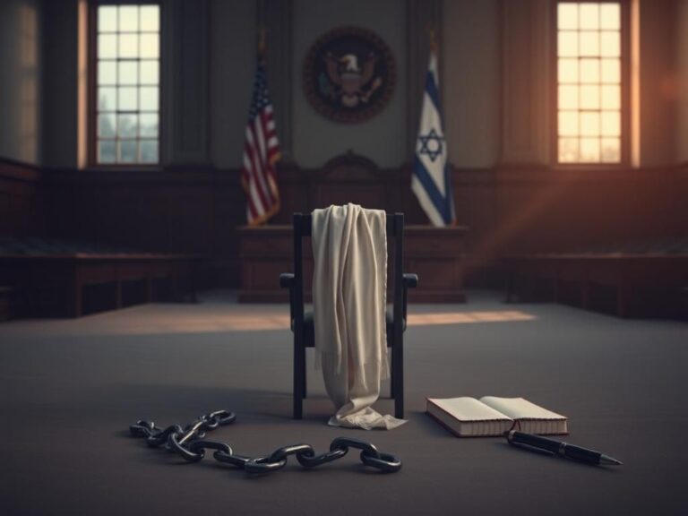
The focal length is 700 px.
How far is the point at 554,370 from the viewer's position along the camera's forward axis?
346 cm

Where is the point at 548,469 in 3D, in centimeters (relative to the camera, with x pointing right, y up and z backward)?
(53, -55, -181)

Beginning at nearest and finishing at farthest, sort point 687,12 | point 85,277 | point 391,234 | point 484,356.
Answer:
point 391,234 < point 484,356 < point 85,277 < point 687,12

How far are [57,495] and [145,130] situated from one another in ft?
30.7

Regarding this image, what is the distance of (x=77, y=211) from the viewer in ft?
33.0

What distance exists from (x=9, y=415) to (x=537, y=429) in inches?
70.8

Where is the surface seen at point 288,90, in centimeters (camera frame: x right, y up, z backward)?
(-80, 241, -1002)

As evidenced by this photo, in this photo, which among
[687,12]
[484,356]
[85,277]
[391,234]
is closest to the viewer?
[391,234]

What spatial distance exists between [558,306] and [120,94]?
22.9 ft

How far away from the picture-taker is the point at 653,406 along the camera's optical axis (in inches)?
102

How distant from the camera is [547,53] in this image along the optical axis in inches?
400

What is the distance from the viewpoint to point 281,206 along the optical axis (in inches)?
392

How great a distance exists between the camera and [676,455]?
6.34 ft

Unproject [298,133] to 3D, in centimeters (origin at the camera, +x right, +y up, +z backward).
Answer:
(-66, 182, -1016)

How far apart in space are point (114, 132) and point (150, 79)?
948 mm

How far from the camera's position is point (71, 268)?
611 centimetres

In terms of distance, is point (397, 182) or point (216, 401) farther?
point (397, 182)

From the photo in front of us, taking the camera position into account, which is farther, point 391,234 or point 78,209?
point 78,209

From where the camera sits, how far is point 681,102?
32.3 ft

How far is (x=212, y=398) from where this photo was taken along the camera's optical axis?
277 centimetres

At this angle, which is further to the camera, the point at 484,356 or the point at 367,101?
the point at 367,101

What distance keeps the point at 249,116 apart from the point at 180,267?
2217 mm

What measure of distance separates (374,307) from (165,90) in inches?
342
